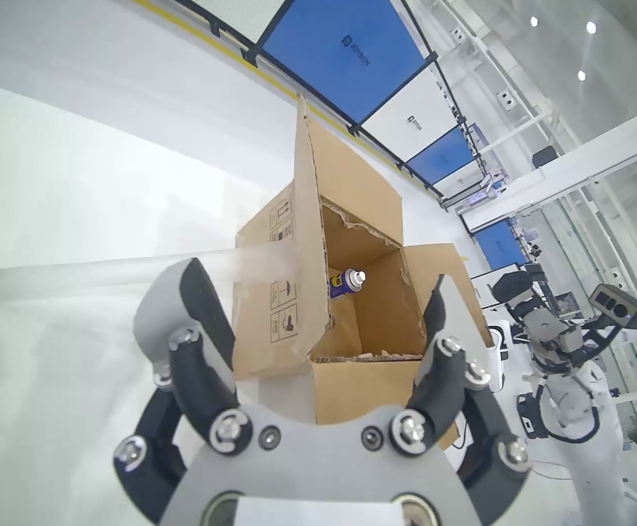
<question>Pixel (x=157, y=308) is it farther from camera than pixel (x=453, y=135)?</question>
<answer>no</answer>
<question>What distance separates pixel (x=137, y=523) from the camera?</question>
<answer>21.3 cm</answer>
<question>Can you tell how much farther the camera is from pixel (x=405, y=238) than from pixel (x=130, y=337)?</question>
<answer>260.8 cm</answer>
